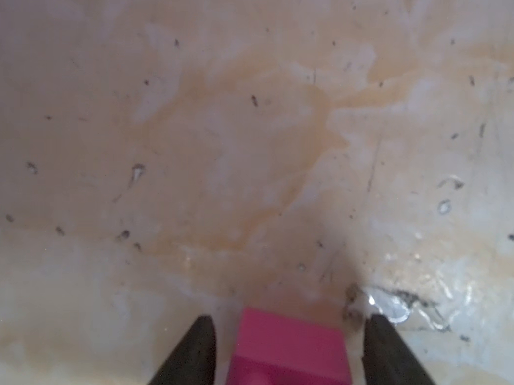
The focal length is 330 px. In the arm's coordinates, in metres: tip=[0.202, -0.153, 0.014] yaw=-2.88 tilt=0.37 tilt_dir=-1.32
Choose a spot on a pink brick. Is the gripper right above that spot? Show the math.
Pink brick: at (287, 366)
Going straight down, the gripper lands at: (286, 335)
Gap right in the image ≈ 0.000 m
Gap up in the image ≈ 0.000 m
Image right, in the arm's axes = (cos(yaw), sin(yaw)) = (cos(-2.88), sin(-2.88)) = (-0.966, -0.259)
Image up, in the arm's axes = (-sin(yaw), cos(yaw)) = (0.259, -0.966)
Move = gap right × image right + gap up × image up = 0.000 × (-0.966, -0.259) + 0.000 × (0.259, -0.966) = (0.000, 0.000) m
Target = tip + move = (0.202, -0.153) + (0.000, 0.000) = (0.202, -0.153) m
Length of the move = √(0.000² + 0.000²) = 0.000 m
Lined up (within 0.02 m)? 0.000 < 0.02, so yes
